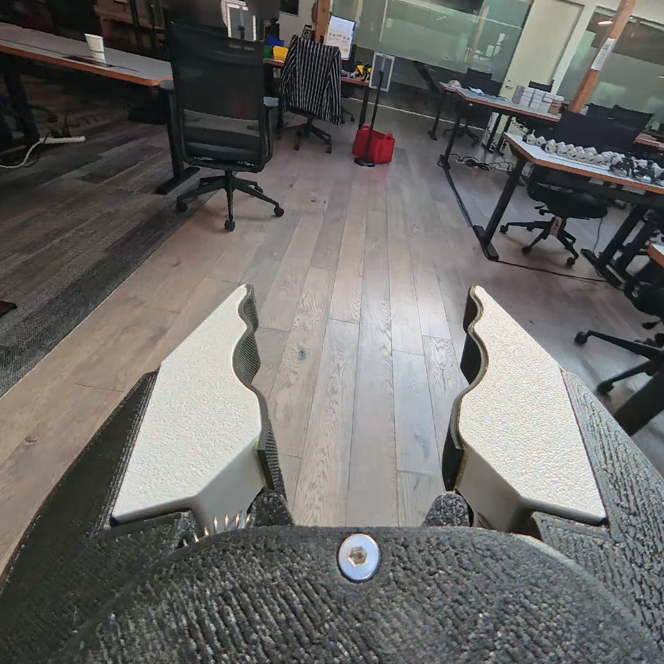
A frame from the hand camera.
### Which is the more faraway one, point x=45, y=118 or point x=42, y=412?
point x=45, y=118

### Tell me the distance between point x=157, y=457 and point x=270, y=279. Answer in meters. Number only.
1.93

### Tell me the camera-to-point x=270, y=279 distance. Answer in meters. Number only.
1.96

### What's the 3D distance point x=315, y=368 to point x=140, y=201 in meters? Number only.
1.83

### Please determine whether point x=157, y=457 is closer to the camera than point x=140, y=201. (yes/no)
Yes

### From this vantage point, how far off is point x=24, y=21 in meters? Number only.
4.23

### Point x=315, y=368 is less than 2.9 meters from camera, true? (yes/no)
Yes

